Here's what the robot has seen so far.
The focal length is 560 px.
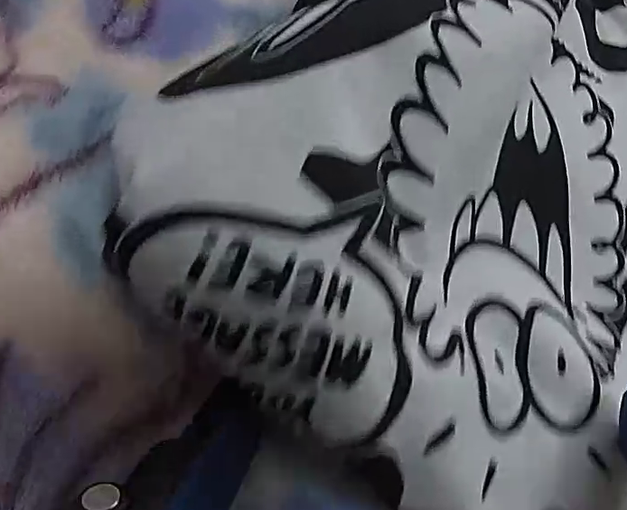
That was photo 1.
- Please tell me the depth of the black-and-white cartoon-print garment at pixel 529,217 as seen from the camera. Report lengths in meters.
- 0.132 meters
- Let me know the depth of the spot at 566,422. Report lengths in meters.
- 0.107 meters
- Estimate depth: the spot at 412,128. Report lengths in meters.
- 0.110 meters
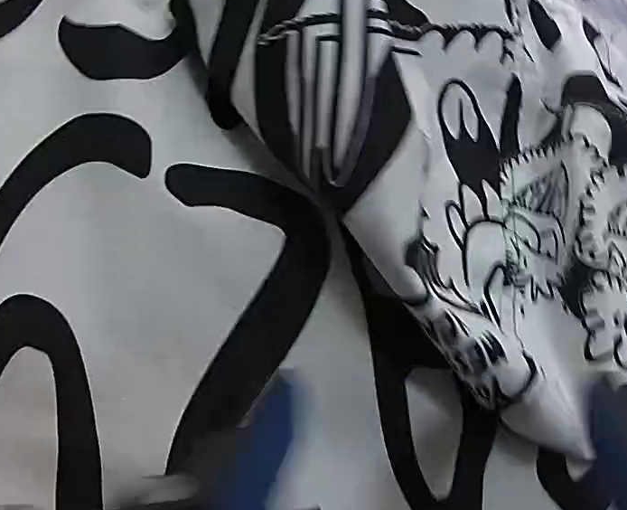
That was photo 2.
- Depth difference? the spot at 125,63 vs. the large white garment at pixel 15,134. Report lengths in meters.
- 0.022 meters
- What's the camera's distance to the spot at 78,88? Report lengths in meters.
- 0.147 meters
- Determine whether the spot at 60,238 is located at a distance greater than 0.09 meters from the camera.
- yes
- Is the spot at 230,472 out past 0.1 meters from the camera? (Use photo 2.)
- no
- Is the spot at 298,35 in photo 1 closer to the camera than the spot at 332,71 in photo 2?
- yes
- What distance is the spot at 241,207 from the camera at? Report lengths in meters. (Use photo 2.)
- 0.151 meters
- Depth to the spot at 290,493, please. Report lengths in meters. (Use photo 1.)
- 0.105 meters
